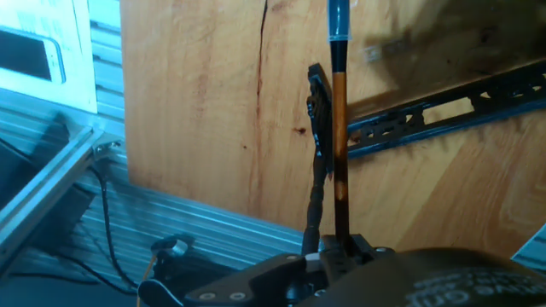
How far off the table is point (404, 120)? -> It's 9.3cm up.
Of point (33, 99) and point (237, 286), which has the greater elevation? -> Point (237, 286) is higher.
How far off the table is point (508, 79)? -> It's 8.1cm up.
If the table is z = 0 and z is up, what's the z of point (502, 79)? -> Its height is 7.9cm.
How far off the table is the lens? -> It's 42.3cm up.
